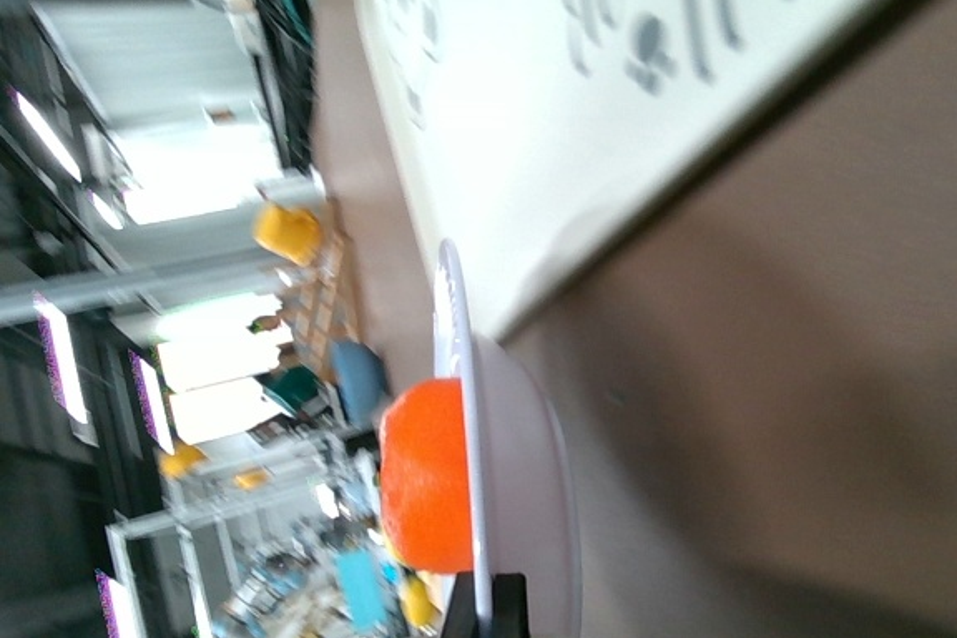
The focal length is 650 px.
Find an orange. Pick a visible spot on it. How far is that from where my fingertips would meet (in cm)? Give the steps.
Where the fingertips would meet: pixel (493, 605), depth ~ 16.4 cm
Orange: pixel (426, 517), depth ~ 20.6 cm
Ahead = object depth - fingertip depth = 20.6 - 16.4 = 4.2 cm
Right of the fingertips ~ -2.4 cm
Down from the fingertips ~ -1.3 cm
Straight-line distance = sqrt(ahead**2 + right**2 + down**2) = sqrt(4.2**2 + (-2.4)**2 + (-1.3)**2) = 5.0 cm
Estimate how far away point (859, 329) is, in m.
0.136
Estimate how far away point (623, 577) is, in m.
0.286
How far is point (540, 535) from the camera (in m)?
0.171
